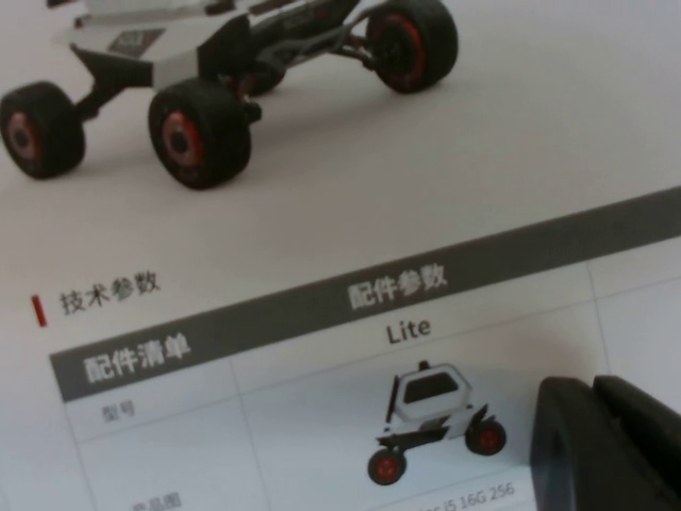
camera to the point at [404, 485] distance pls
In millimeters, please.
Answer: Roughly 118 millimeters.
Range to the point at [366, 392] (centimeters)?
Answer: Roughly 11.7 centimeters.
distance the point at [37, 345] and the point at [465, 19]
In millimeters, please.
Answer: Roughly 95 millimeters.
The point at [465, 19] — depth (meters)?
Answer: Roughly 0.119 meters.
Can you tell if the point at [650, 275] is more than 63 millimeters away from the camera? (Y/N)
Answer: Y.
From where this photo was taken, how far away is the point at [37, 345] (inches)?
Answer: Roughly 4.4 inches.
